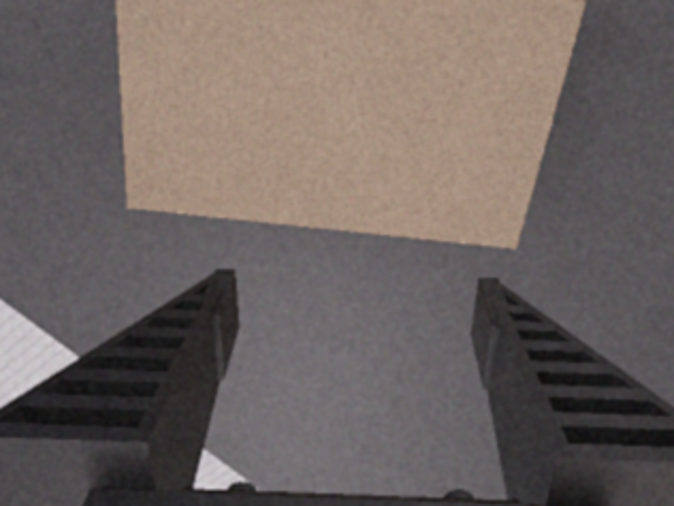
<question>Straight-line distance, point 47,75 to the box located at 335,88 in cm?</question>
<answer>About 16.2 cm</answer>
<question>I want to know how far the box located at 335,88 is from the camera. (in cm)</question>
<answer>About 24.7 cm</answer>
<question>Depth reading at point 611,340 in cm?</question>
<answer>About 38.7 cm</answer>
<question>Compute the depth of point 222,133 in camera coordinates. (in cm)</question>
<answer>About 26.1 cm</answer>
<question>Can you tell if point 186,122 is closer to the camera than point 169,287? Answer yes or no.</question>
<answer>Yes</answer>
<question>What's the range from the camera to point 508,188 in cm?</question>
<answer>About 27.3 cm</answer>
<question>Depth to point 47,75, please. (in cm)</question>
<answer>About 29.7 cm</answer>
